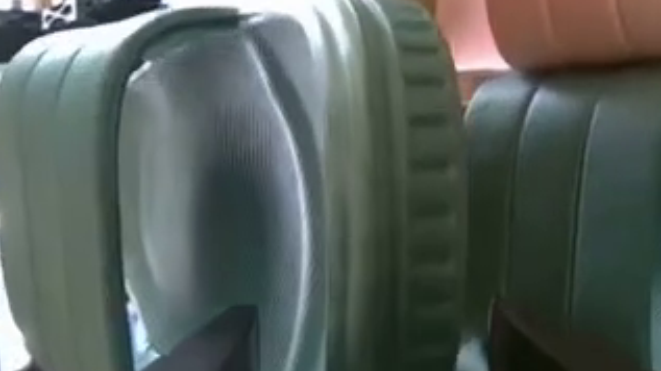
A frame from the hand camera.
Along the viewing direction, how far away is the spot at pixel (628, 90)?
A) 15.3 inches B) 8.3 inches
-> B)
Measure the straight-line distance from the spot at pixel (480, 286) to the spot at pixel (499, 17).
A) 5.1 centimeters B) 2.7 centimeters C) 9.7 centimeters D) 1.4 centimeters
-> C)
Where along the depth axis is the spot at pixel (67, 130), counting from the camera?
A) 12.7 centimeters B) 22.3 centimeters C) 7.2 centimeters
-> A)
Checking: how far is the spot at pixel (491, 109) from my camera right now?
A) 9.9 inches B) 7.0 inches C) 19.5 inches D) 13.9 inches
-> A)
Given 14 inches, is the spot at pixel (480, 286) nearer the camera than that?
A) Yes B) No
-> A)
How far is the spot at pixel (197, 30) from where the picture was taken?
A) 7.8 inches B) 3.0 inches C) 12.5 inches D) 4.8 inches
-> D)
